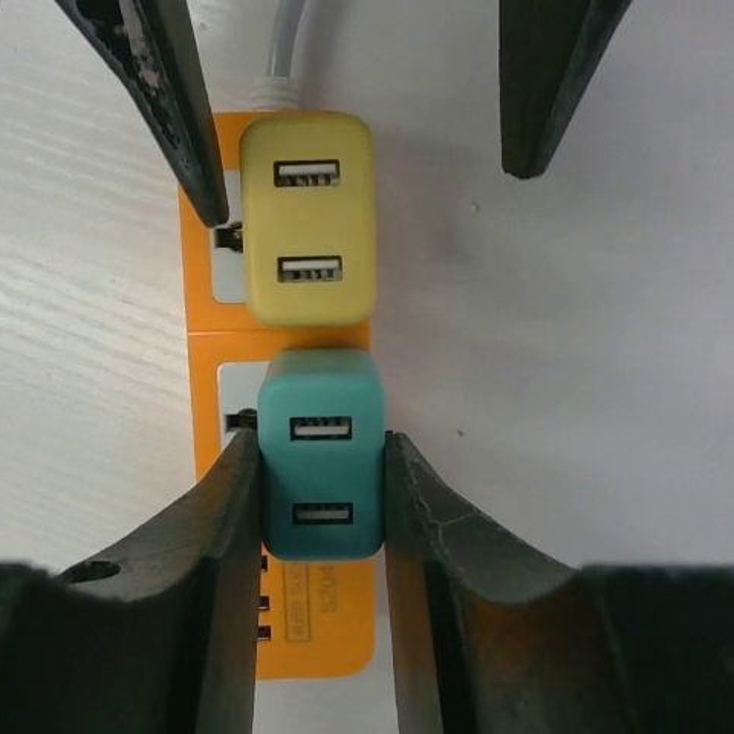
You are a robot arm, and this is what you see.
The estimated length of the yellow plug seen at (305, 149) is 4 cm.
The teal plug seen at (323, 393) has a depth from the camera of 13 cm.
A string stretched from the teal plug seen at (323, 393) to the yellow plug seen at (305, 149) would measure 5 cm.
